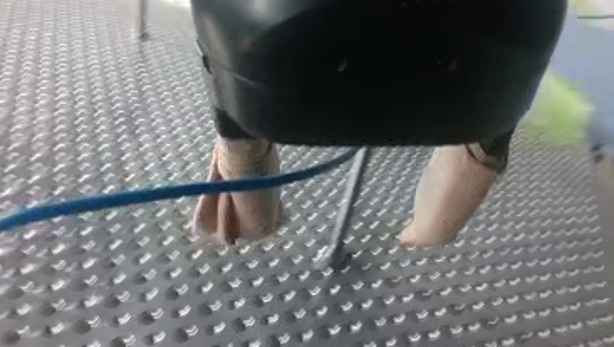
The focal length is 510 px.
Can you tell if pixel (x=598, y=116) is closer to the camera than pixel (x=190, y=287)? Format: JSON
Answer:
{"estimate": false}
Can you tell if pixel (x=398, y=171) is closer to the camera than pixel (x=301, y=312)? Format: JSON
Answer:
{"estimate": false}
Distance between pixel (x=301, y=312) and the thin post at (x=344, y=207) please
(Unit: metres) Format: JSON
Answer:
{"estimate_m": 0.065}
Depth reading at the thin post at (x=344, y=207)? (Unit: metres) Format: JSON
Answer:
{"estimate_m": 0.294}
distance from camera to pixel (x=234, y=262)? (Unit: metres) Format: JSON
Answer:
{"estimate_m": 0.293}
